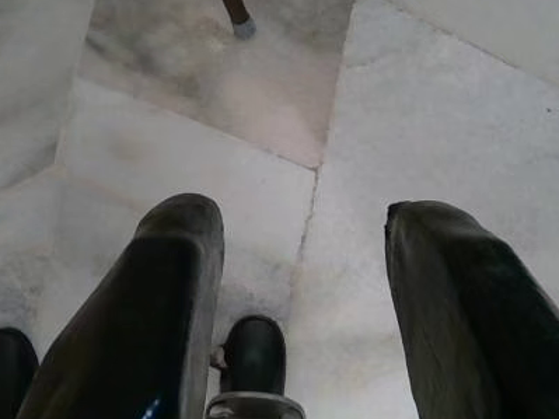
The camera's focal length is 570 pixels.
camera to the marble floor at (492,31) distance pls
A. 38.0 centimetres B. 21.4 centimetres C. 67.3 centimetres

C

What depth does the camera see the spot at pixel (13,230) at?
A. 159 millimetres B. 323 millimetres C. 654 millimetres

C

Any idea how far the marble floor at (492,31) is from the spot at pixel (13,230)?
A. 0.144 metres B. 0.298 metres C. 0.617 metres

C

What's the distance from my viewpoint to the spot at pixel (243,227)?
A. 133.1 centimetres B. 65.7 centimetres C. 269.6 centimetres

B

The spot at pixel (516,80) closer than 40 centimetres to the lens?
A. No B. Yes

A

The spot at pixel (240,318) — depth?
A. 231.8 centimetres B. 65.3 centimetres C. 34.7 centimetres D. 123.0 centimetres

B

